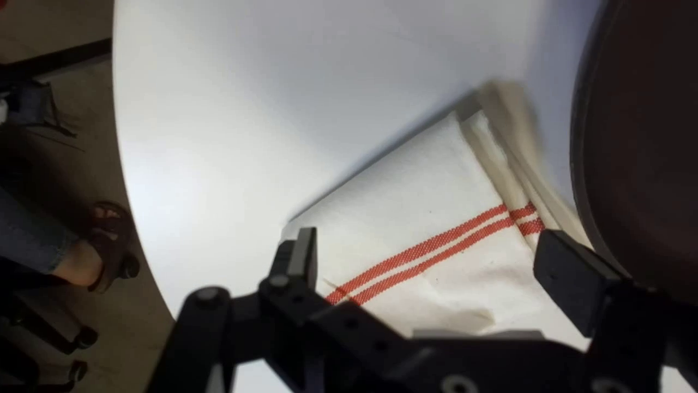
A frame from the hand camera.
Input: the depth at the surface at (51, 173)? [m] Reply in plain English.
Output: Measured from the camera, the surface at (51, 173) is 1.19 m away.
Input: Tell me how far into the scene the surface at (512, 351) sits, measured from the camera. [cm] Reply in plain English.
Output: The camera is separated from the surface at (512, 351) by 9 cm.
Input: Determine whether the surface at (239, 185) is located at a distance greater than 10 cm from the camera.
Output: yes
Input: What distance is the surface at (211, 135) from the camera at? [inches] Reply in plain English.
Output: The z-distance from the camera to the surface at (211, 135) is 10 in.
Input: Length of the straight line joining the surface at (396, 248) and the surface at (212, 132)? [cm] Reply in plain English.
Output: The surface at (396, 248) and the surface at (212, 132) are 15 cm apart.
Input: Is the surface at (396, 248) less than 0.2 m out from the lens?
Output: no
